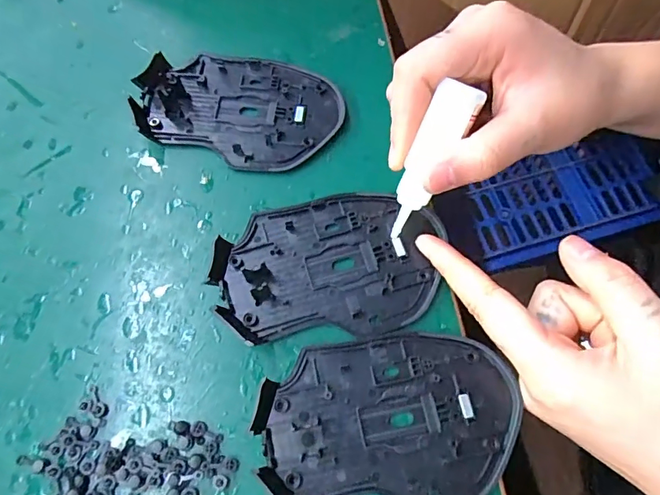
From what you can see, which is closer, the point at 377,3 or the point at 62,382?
the point at 62,382

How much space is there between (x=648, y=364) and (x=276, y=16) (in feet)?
0.90

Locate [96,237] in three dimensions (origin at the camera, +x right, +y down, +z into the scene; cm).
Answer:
(-12.2, -0.5, 23.9)

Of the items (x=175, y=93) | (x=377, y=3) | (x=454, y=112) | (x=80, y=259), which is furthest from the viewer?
(x=377, y=3)

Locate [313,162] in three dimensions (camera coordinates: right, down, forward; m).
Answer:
(-0.009, -0.048, 0.258)

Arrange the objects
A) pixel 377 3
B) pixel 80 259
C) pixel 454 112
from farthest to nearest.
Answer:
pixel 377 3 → pixel 80 259 → pixel 454 112

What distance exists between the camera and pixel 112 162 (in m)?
0.26

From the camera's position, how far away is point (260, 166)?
25.3 centimetres

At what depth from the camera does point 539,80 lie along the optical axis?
7.91 inches

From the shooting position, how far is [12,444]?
0.20m

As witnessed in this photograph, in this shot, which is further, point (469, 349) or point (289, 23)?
point (289, 23)

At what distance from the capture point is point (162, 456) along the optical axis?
199 mm

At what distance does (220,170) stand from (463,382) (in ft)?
0.55

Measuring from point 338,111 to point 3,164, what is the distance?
18.9cm

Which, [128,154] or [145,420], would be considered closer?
[145,420]

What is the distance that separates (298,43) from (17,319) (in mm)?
220

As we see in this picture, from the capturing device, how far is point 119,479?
0.636 feet

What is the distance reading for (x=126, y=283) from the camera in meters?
0.23

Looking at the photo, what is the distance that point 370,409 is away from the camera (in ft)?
0.68

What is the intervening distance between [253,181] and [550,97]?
0.15 meters

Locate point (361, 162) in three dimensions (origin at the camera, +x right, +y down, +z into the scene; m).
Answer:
(0.018, -0.048, 0.258)

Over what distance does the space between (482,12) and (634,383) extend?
0.16m

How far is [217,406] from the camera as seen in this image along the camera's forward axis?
0.21 meters
